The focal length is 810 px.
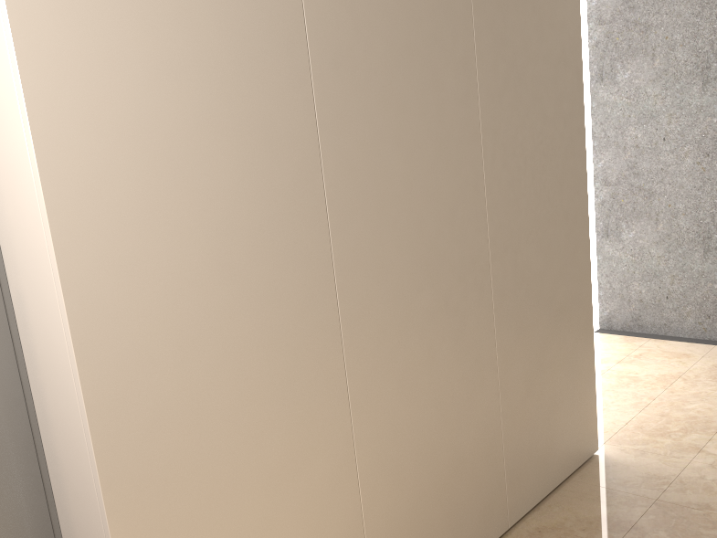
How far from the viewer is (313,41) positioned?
2152mm

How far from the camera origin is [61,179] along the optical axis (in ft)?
5.37

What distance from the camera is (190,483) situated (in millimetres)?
1911

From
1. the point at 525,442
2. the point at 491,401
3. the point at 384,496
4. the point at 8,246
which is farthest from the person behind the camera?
the point at 525,442

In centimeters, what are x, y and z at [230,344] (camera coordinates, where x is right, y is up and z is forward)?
(-31, -19, 198)

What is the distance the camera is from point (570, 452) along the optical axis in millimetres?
3439

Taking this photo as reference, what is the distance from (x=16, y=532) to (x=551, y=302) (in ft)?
7.04

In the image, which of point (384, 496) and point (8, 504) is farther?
point (384, 496)

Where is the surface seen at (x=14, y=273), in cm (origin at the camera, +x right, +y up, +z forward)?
(-74, -1, 176)

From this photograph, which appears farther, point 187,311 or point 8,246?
point 187,311

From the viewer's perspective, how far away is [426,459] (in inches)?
104

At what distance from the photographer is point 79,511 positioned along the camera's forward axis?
1.82 m

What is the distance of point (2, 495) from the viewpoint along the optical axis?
1.77 metres

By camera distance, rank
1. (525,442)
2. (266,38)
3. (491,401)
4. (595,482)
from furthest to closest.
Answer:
(595,482)
(525,442)
(491,401)
(266,38)

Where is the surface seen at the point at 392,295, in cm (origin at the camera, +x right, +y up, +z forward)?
(10, -8, 246)

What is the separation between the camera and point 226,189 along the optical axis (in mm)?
1955

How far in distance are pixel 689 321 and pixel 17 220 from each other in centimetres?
442

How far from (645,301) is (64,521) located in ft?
13.9

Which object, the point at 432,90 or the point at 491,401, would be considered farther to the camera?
the point at 491,401

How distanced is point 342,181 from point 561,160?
4.26 ft

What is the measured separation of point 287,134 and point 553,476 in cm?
200

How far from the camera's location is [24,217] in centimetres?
167

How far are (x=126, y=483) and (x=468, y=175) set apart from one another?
152 cm
